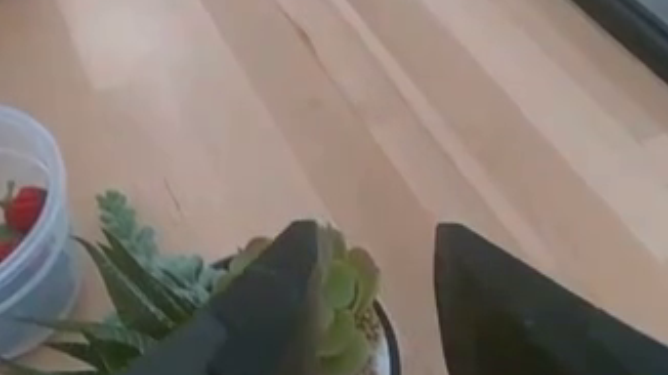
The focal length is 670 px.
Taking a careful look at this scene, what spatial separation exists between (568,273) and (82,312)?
248 mm

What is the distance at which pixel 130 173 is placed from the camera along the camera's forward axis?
383 millimetres

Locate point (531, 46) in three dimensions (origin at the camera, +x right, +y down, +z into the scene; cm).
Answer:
(13.6, -9.8, 45.3)

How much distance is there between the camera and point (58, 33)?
45.1cm

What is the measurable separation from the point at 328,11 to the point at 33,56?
0.205 m

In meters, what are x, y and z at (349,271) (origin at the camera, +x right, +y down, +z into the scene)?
(0.006, 0.032, 0.260)

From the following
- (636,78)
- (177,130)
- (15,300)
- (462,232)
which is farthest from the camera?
(636,78)

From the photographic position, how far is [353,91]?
0.424 meters

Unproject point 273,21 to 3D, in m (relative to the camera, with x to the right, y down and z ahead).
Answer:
(-0.043, -0.118, 0.463)

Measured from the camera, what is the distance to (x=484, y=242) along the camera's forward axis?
0.096 meters

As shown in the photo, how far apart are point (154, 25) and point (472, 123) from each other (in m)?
0.229

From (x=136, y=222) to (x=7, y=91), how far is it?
0.142 meters

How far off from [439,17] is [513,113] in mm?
99

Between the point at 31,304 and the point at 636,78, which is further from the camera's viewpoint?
the point at 636,78

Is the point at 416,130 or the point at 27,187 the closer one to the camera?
the point at 27,187

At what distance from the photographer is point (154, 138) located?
0.398 metres

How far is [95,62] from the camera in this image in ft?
1.430

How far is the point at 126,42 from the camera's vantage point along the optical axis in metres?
0.447

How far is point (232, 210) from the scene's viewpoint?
1.210ft

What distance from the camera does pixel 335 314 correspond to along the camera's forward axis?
24.9cm

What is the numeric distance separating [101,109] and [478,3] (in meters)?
0.275

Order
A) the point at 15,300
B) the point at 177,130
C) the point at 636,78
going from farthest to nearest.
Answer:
the point at 636,78 > the point at 177,130 > the point at 15,300

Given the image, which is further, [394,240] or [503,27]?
[503,27]
